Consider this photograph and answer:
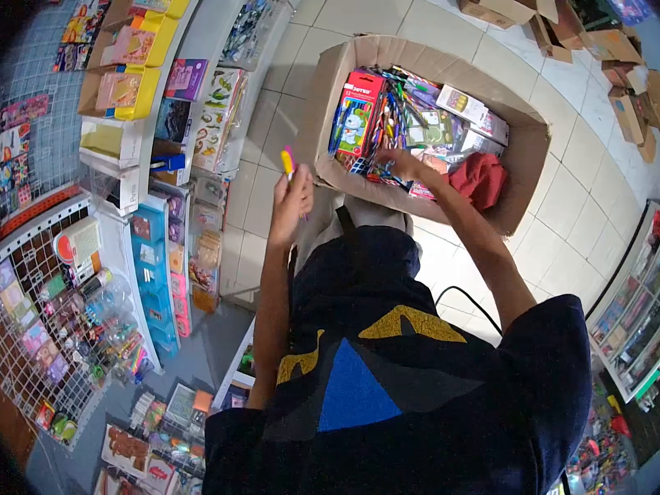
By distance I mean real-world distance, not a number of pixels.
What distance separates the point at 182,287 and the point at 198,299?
40.4 centimetres

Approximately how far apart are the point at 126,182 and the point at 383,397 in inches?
32.65

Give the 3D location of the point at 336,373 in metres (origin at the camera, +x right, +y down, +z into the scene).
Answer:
(0.005, 0.126, 0.233)

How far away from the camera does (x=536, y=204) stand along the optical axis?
1154mm

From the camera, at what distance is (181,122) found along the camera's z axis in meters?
0.727

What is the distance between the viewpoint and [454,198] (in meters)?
0.397

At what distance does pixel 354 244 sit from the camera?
44.5cm

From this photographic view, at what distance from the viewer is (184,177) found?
88.5 cm

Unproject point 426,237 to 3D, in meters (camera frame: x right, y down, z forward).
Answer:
(0.696, -0.075, 1.746)

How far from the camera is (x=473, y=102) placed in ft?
1.652

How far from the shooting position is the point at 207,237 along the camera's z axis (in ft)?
4.270

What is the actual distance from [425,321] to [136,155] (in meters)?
0.840

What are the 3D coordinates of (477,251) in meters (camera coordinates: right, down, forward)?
(0.236, 0.006, 0.359)

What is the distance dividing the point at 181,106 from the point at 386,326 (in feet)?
3.168

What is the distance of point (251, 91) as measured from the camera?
0.956 meters

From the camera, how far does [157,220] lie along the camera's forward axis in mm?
785

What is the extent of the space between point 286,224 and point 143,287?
975mm

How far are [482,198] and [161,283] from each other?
1184 mm
